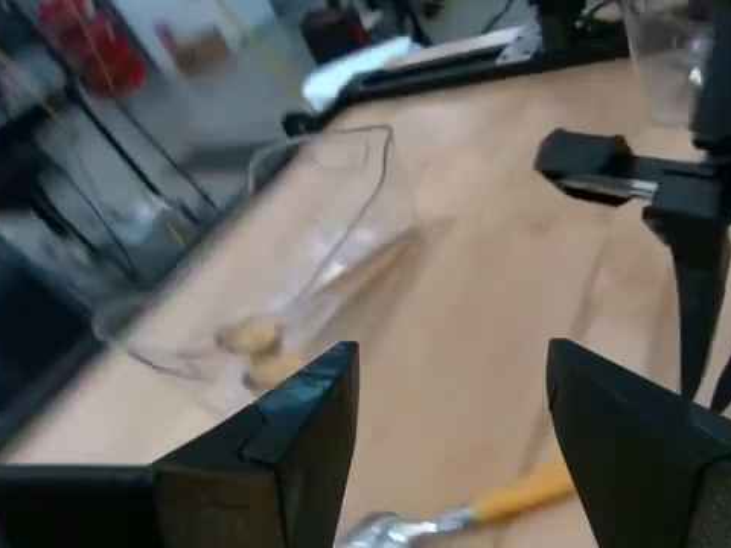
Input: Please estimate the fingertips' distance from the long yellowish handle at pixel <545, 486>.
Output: 7.4 inches.
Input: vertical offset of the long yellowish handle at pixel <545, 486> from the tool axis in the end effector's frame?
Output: Down by 5.4 inches.
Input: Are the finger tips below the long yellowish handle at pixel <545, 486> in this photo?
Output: No.
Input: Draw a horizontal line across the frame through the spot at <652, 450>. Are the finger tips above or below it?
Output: Above.
